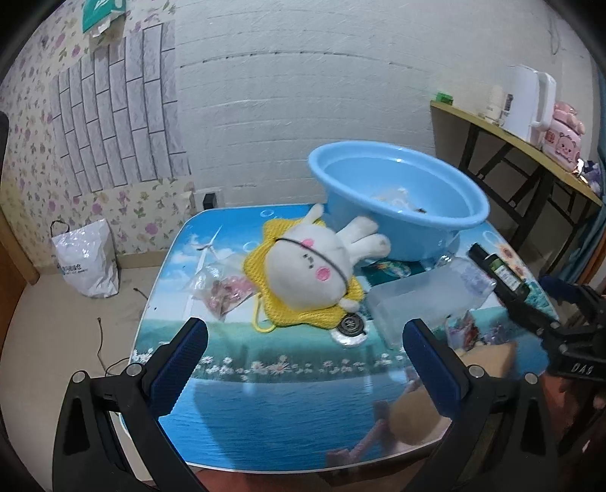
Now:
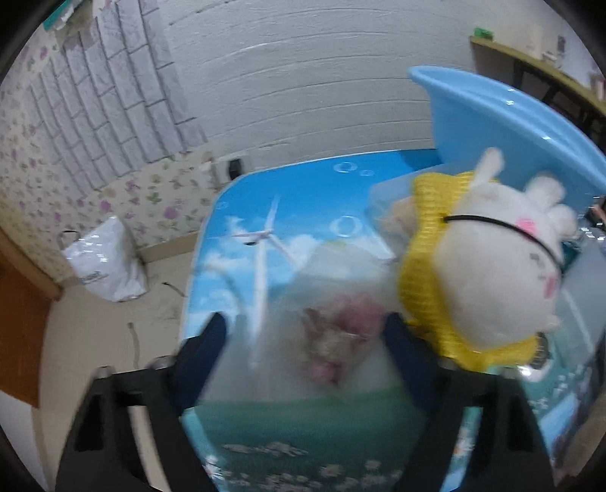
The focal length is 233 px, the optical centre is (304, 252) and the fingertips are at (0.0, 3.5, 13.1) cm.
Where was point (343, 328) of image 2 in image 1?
[229, 291]
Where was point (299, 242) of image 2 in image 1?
[223, 252]
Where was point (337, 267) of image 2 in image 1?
[237, 263]
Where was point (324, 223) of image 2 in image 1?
[241, 244]
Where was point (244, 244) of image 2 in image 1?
[195, 250]
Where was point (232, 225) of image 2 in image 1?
[191, 239]
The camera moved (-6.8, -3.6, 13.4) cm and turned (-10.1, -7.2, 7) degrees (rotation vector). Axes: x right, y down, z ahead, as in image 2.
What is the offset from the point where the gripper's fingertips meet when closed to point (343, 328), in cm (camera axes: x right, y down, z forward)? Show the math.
In image 1: (229, 291)
Lens distortion: too large to triangulate
Depth by eye ≈ 12.3 cm
Right of the camera ≈ 2.1 cm
Down from the camera ≈ 4.2 cm
Offset = (right, down, depth) − fingertips = (2.1, 4.2, 12.3) − (0.0, 3.5, 13.1) = (2.1, 0.7, -0.8) cm
If I closed now, would that point be between the fingertips? maybe
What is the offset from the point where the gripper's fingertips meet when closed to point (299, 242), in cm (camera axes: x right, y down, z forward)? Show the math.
In image 1: (223, 252)
Lens distortion: too large to triangulate
Depth by eye ≈ 17.0 cm
Right of the camera = (x − centre x) × depth / focal length = (299 − 304) × 17.0 / 233 = -0.4 cm
Down from the camera = (y − centre y) × depth / focal length = (242 − 252) × 17.0 / 233 = -0.7 cm
Offset = (right, down, depth) − fingertips = (-0.4, -0.7, 17.0) − (0.0, 3.5, 13.1) = (-0.4, -4.2, 3.9) cm
If I closed now, would that point be between the fingertips? no
